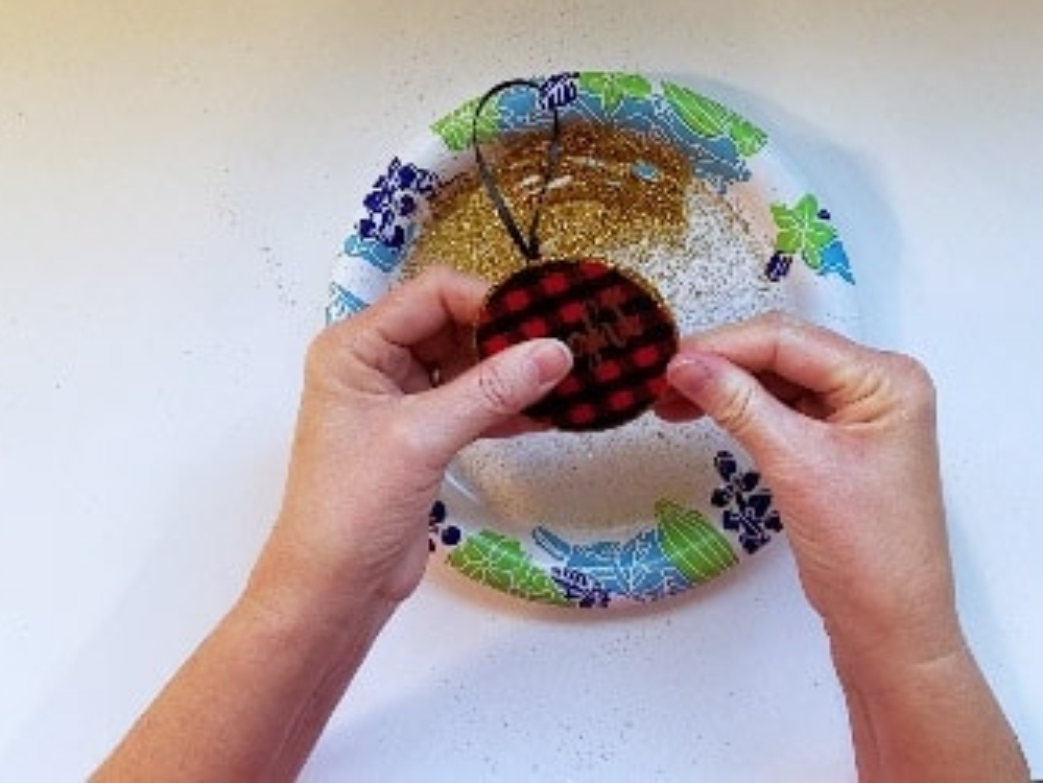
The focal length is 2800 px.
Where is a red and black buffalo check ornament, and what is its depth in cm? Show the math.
Location: (593, 336)
Opposite edges: (505, 280), (659, 393)
Apparent size = sqrt((659 - 505)^2 + (393 - 280)^2) = 191 px
True size ≈ 7.4 cm
Depth = focal length * true size / apparent size = 2800 * 7.4 / 191 = 108.5 cm
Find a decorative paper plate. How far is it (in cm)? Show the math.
Location: (653, 230)
Opposite edges: (602, 73), (609, 606)
Apparent size = sqrt((609 - 602)^2 + (606 - 73)^2) = 533 px
True size ≈ 22.1 cm
Depth = focal length * true size / apparent size = 2800 * 22.1 / 533 = 116.1 cm
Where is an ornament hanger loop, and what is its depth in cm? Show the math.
Location: (546, 167)
Opposite edges: (518, 79), (527, 261)
Apparent size = sqrt((527 - 518)^2 + (261 - 79)^2) = 182 px
True size ≈ 7.6 cm
Depth = focal length * true size / apparent size = 2800 * 7.6 / 182 = 116.9 cm
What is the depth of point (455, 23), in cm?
118.4
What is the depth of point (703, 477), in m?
1.17
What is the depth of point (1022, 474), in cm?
118.5
